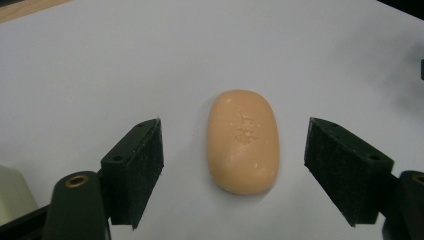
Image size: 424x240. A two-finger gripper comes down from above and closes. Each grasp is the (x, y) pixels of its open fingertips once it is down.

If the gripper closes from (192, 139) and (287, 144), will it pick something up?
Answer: Yes

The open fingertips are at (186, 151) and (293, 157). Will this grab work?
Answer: Yes

